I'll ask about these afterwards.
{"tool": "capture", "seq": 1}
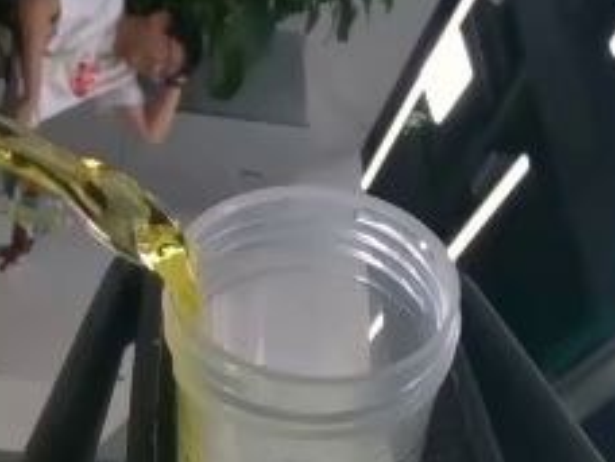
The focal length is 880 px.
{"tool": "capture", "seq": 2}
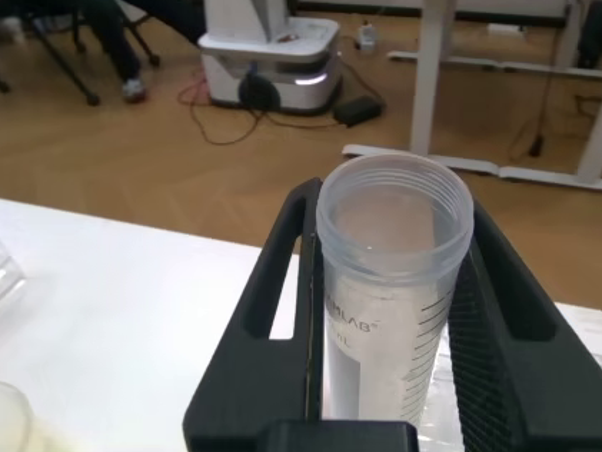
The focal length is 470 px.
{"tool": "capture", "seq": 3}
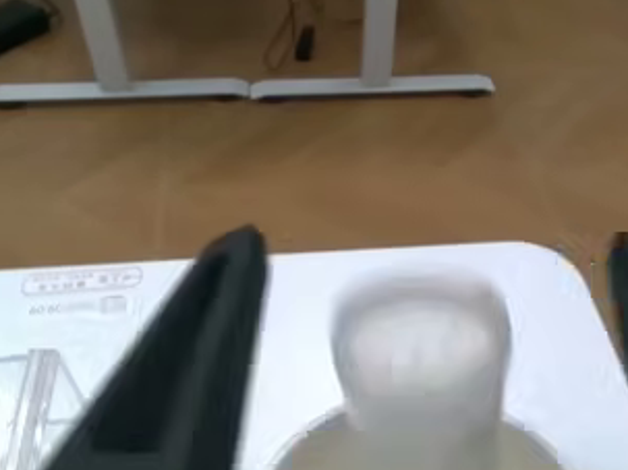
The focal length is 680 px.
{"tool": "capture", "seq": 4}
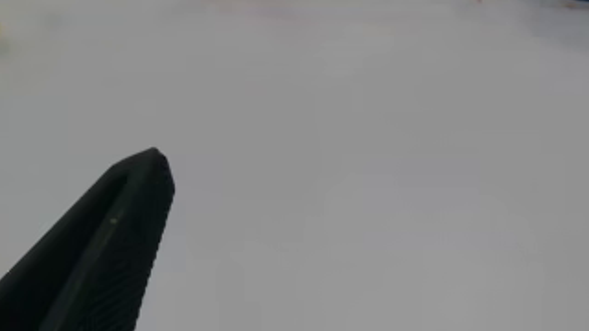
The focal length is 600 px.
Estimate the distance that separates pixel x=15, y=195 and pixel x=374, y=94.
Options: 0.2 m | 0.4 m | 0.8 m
0.2 m
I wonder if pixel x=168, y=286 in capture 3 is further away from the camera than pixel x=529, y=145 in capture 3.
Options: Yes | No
No
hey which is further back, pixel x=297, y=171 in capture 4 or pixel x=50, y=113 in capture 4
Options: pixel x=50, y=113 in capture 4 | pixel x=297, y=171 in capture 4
pixel x=50, y=113 in capture 4
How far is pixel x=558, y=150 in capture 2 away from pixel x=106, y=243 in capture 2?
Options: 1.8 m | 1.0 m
1.8 m
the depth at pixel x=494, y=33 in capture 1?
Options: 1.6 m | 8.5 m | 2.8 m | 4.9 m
4.9 m
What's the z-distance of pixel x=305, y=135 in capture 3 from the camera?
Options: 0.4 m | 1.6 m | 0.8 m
1.6 m
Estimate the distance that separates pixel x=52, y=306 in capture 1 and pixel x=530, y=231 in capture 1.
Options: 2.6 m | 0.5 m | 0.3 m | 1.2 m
2.6 m
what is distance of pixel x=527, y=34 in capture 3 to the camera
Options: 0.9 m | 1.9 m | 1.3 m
1.9 m
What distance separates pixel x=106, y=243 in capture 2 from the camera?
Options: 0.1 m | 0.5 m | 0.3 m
0.5 m
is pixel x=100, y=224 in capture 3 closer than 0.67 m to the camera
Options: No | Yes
No
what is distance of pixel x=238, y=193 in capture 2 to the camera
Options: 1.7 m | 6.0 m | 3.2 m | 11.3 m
1.7 m
